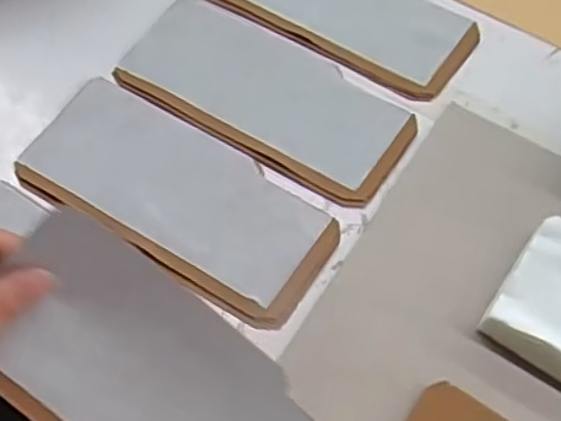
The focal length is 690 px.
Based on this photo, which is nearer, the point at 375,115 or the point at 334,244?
the point at 334,244

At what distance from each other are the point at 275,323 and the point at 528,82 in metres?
0.280

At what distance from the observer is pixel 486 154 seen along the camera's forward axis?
51.2 centimetres

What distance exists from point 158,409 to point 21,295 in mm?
94

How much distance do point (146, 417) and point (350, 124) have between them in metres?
0.270

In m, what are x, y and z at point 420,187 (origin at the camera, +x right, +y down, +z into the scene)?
(0.099, -0.016, 0.493)

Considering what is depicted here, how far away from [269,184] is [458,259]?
13.9 centimetres

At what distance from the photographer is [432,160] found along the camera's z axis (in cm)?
50.3

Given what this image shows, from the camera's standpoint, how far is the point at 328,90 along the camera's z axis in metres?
0.537

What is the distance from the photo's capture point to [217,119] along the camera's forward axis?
20.66 inches

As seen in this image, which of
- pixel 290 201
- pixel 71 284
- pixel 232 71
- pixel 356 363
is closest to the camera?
pixel 71 284

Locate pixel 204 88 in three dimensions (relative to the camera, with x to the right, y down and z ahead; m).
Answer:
(-0.060, -0.095, 0.540)

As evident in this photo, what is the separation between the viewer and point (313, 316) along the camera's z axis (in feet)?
1.465

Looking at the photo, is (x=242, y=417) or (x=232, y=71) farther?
(x=232, y=71)

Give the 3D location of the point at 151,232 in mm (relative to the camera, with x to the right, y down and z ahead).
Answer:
(-88, 15, 465)

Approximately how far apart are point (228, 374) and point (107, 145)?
21.9 centimetres

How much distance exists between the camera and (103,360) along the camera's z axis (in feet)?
1.148

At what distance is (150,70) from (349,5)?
17.3 cm

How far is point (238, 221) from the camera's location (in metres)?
0.475

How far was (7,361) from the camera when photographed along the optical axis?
0.332m

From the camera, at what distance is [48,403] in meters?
0.340

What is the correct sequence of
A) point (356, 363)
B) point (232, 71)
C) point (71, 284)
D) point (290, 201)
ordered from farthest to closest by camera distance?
1. point (232, 71)
2. point (290, 201)
3. point (356, 363)
4. point (71, 284)
